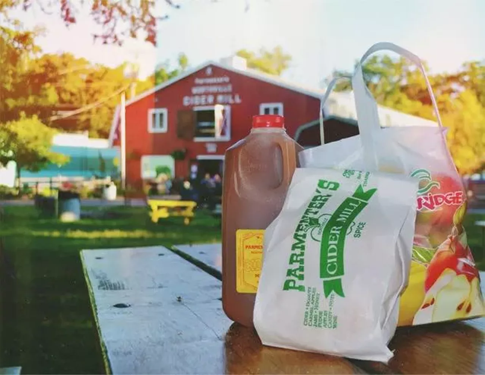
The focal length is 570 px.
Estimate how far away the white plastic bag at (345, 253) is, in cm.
67.9
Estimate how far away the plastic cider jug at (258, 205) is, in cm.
81.8
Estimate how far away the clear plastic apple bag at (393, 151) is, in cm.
78.9
